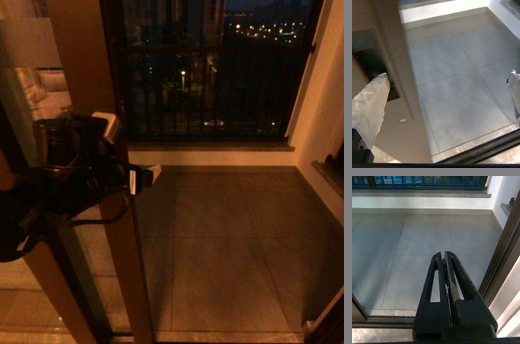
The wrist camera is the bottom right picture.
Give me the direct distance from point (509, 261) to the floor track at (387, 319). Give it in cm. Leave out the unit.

85.7

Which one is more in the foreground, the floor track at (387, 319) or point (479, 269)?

floor track at (387, 319)

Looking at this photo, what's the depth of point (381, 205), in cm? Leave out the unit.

187.0

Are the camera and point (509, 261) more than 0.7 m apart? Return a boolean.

False

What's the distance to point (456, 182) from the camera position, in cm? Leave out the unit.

182.3

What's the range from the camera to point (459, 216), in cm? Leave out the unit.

188.8

